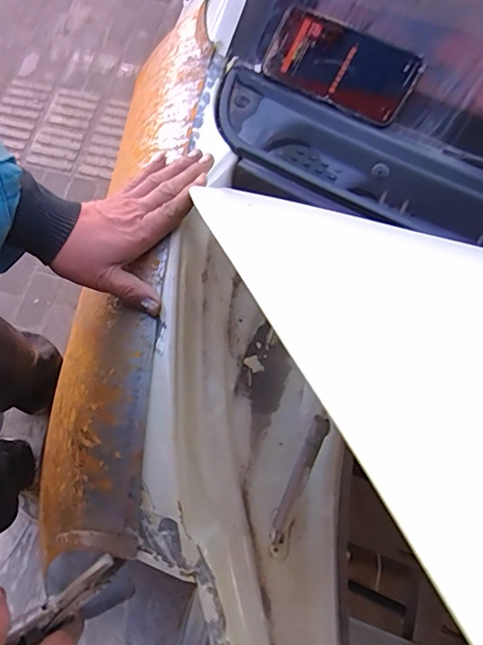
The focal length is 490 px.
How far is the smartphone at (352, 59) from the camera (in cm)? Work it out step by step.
Edge pixels: (273, 34), (410, 94)
Actual span across the view ≈ 16.6 cm
Apparent span = √((410 - 273)² + (94 - 34)²) = 150 px
Distance from the camera = focal length × actual span / apparent span = 490 × 16.6 / 150 = 54.2 cm
